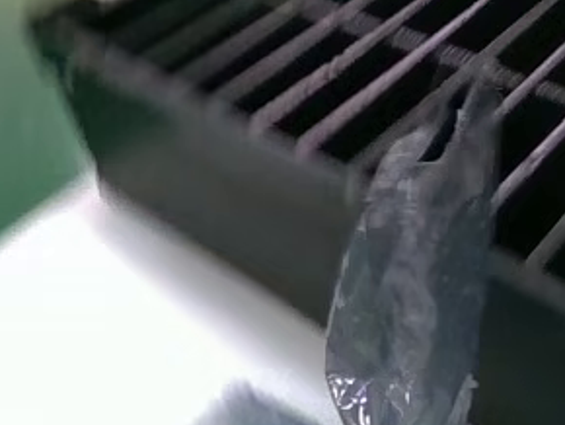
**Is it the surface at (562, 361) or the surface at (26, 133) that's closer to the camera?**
the surface at (562, 361)

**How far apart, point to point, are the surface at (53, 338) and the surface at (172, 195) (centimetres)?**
~12.6 cm

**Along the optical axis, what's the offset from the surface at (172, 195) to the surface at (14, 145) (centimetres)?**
~167.8 cm

